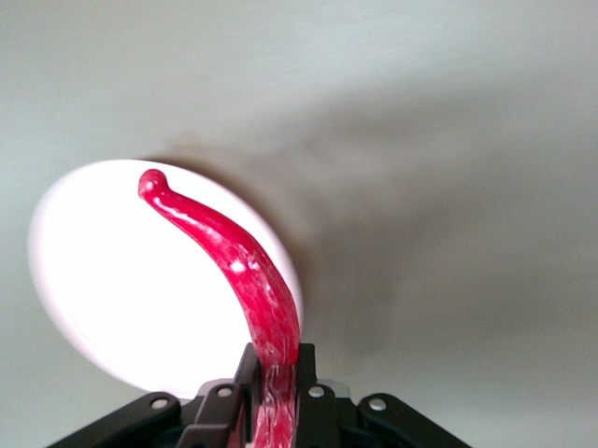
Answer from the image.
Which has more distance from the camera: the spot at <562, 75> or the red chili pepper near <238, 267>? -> The spot at <562, 75>
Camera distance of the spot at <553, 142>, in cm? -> 20.1 centimetres
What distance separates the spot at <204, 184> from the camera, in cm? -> 22.4 centimetres
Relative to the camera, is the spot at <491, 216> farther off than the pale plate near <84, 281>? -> No
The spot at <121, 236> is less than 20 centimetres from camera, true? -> No
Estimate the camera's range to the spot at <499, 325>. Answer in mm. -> 249 millimetres
